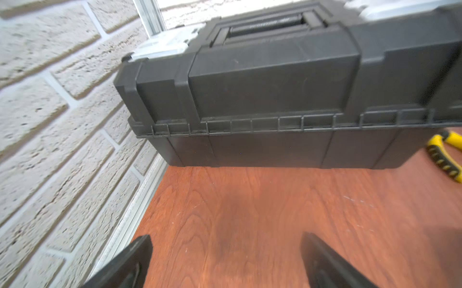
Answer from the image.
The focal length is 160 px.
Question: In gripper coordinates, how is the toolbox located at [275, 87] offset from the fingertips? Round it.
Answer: right by 0.05 metres, then up by 0.06 metres, then forward by 0.12 metres

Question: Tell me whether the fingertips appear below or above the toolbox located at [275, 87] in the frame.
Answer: below

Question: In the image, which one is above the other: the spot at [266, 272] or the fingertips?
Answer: the fingertips

